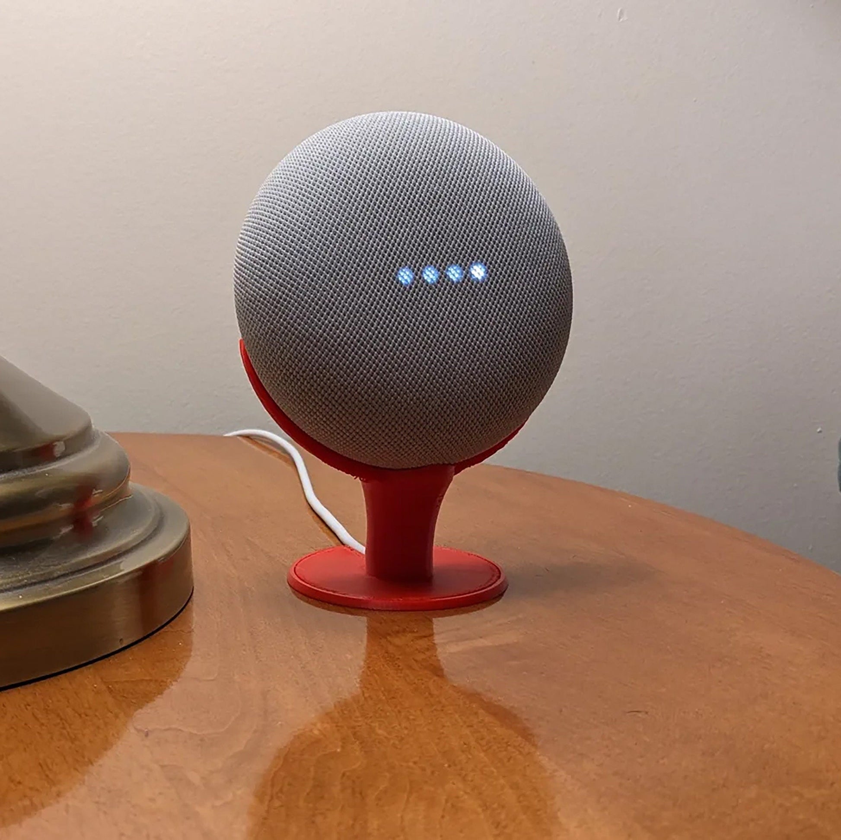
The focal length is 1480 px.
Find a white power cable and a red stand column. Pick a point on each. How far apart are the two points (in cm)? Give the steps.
White power cable: at (305, 484), depth: about 52.1 cm
Red stand column: at (404, 521), depth: about 41.2 cm
Difference across the image: about 3.6 cm
Depth difference = 52.1 - 41.2 = 10.9 cm
Straight-line distance = sqrt(difference across the image^2 + depth difference^2) = sqrt(3.6^2 + 10.9^2) = 11.5 cm
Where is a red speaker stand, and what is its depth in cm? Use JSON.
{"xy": [391, 536], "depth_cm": 41.3}
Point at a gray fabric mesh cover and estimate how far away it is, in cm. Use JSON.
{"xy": [383, 324], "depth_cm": 37.2}
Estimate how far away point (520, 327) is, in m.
0.383
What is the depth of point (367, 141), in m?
0.385
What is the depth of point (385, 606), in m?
0.396
